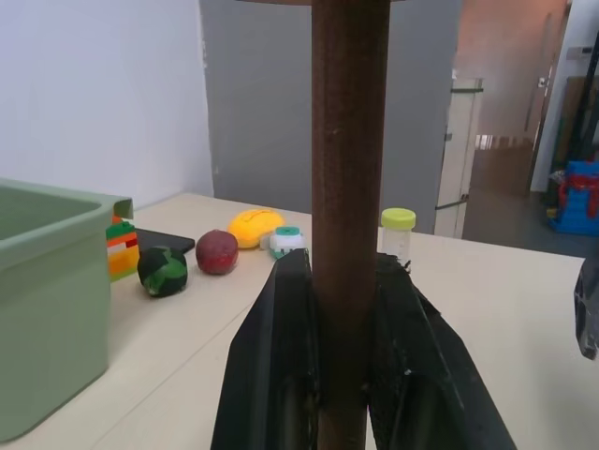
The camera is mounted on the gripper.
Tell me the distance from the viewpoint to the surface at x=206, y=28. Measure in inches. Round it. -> Estimated at 33 in.
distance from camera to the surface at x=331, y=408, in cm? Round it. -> 7 cm.
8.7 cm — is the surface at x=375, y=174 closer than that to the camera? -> yes
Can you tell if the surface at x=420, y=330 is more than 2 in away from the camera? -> yes
